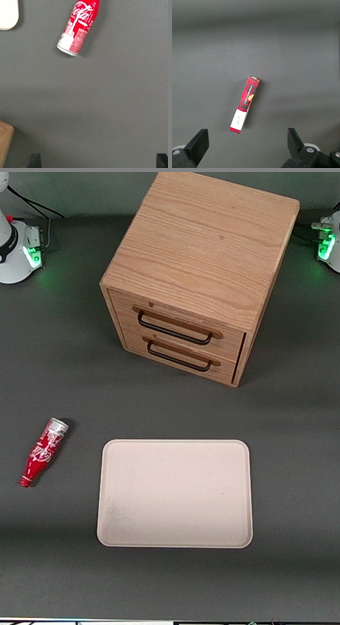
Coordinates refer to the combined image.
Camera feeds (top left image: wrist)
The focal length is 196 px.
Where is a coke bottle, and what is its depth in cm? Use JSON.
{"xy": [81, 15], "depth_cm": 42.2}
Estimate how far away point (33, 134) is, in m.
0.543
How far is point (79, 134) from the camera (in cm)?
54.5
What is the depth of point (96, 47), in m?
0.485
